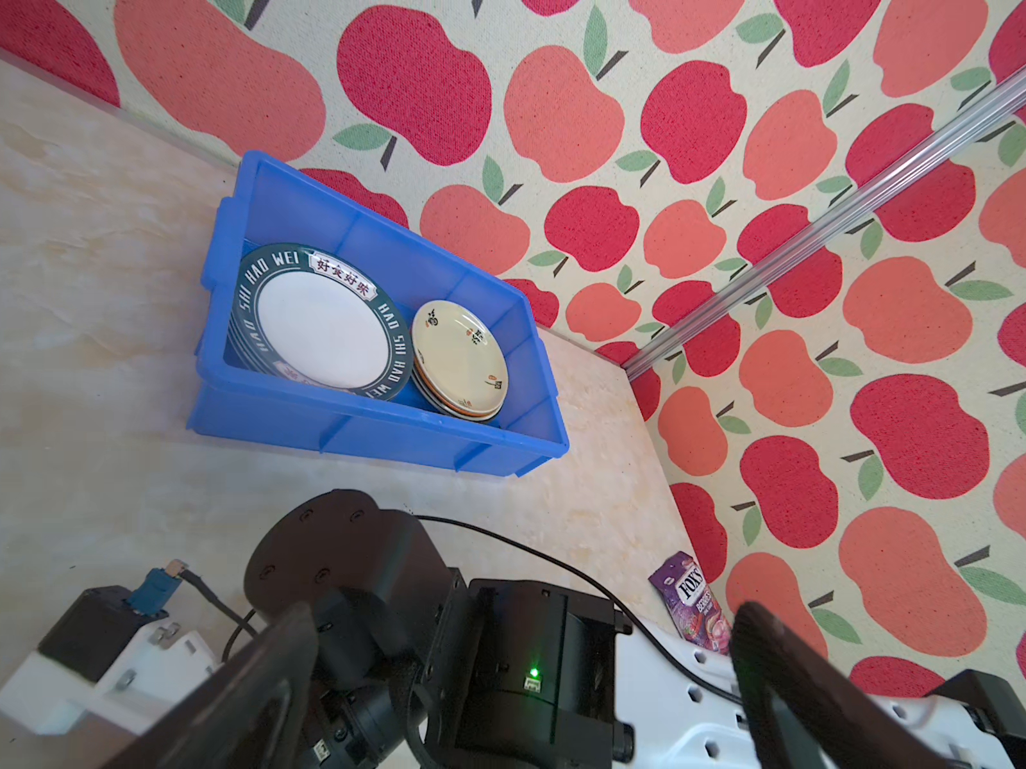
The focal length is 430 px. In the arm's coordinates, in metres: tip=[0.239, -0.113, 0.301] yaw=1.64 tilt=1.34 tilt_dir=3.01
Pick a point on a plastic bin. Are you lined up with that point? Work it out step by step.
Plastic bin: pixel (372, 433)
Going straight down, the gripper lands at: (191, 768)
Error right in the image ~ 0.029 m
Error up in the image ~ 0.210 m
Image right, in the arm's axes = (cos(yaw), sin(yaw)) = (cos(1.64), sin(1.64)) = (-0.069, 0.998)
Image up, in the arm's axes = (-sin(yaw), cos(yaw)) = (-0.998, -0.069)
Move = error right * image right + error up * image up = 0.029 * (-0.069, 0.998) + 0.210 * (-0.998, -0.069) = (-0.212, 0.014) m
Target = tip + move = (0.239, -0.113) + (-0.212, 0.014) = (0.027, -0.099) m
Length of the move = sqrt((-0.212)**2 + 0.014**2) = 0.212 m
Lined up (within 0.02 m)? 0.212 >= 0.02, so no
